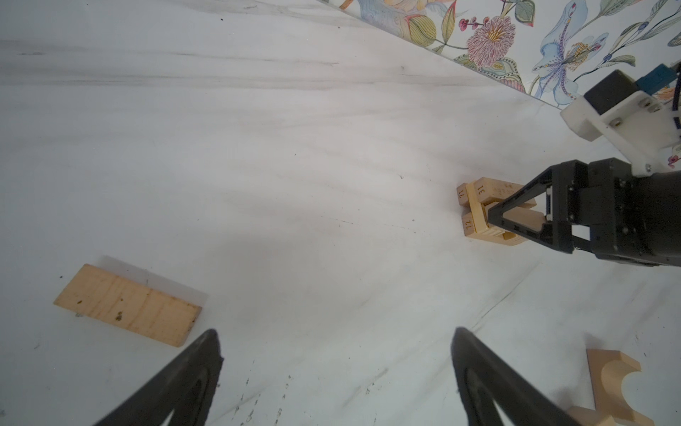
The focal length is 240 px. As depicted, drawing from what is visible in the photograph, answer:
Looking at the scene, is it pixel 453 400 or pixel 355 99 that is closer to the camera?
pixel 453 400

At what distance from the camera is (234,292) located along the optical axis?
0.188 metres

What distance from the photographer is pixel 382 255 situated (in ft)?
0.796

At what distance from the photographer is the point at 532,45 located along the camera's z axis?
0.480 meters

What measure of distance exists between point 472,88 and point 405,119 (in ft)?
0.659

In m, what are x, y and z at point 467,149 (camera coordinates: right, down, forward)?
(0.196, -0.080, 0.360)

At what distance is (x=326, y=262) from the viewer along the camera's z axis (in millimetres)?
220

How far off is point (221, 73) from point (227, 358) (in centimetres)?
26.3

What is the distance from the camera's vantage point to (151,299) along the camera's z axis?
15.8cm

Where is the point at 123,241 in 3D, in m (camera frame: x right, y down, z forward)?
(-0.158, 0.025, 0.177)

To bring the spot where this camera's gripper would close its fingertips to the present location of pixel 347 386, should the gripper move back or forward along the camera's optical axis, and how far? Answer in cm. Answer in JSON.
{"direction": "forward", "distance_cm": 9.3}

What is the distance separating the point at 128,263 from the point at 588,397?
457 mm

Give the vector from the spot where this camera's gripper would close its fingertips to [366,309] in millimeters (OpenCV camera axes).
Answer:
(27, 35, 121)

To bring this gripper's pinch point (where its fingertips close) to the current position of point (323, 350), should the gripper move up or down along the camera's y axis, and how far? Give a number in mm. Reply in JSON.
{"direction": "down", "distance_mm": 57}

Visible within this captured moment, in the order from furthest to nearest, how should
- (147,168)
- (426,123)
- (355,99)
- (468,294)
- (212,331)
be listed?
(426,123)
(355,99)
(468,294)
(147,168)
(212,331)

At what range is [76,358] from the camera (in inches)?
5.77

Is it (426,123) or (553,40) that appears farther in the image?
(553,40)

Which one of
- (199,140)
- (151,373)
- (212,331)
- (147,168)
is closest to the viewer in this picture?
(212,331)

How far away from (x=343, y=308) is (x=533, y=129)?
0.490 meters

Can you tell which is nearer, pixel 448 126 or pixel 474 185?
pixel 474 185

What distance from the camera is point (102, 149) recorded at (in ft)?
0.647

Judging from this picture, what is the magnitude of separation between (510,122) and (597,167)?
1.005 feet

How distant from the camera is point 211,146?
0.752ft

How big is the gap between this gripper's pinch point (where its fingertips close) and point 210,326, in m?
0.126

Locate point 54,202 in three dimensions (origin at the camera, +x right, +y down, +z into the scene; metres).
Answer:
(-0.205, -0.002, 0.173)

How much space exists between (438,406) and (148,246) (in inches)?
10.40

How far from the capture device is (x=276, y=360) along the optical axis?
179 millimetres
